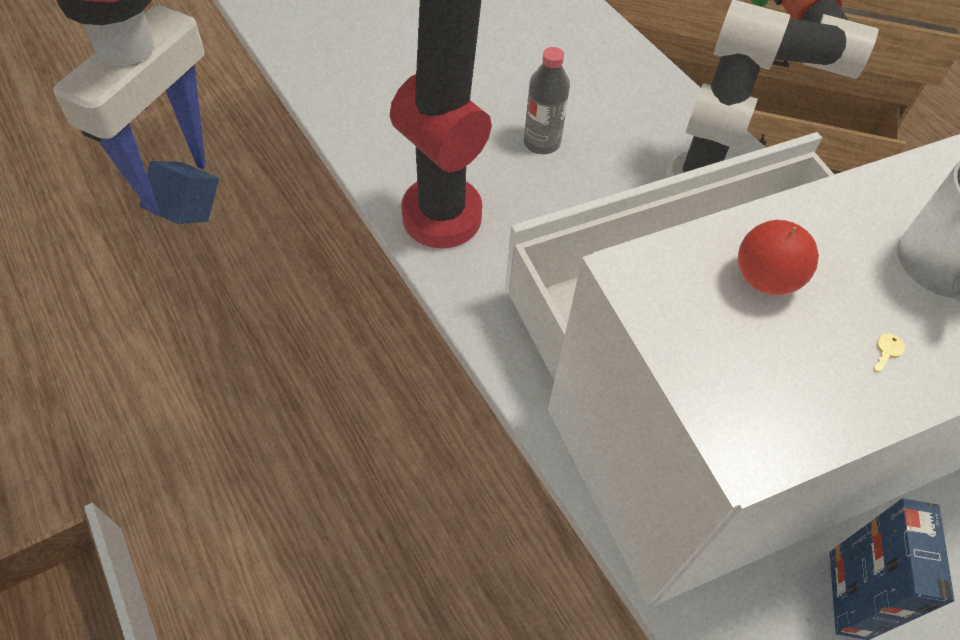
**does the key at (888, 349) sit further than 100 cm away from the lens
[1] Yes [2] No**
2

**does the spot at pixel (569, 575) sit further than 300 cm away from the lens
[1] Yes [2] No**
2

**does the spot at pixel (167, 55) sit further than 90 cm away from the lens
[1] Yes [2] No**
2

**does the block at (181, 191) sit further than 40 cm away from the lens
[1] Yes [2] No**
1

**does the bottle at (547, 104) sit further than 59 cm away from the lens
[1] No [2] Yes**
2

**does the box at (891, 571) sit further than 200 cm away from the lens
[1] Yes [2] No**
2

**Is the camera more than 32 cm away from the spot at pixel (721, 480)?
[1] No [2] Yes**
2

